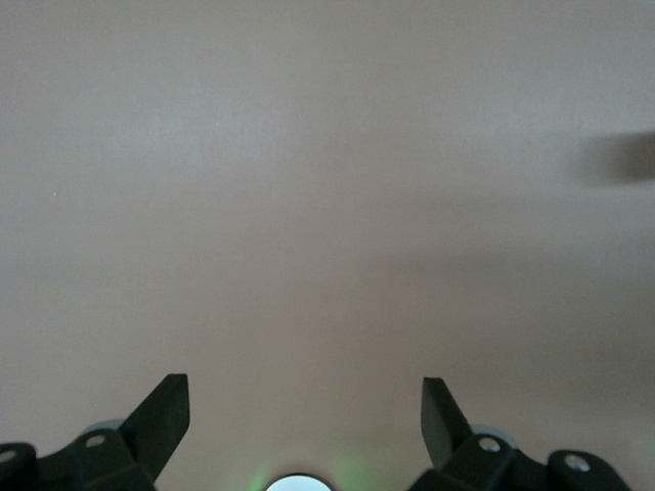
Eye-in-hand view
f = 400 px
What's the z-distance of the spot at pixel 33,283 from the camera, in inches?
26.1 in
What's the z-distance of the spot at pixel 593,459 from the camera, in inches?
3.8 in
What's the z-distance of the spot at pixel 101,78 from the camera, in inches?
23.4 in
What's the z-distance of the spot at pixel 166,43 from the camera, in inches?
23.0 in
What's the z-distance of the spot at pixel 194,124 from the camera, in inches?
23.9 in
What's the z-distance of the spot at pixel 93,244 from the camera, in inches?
25.5 in
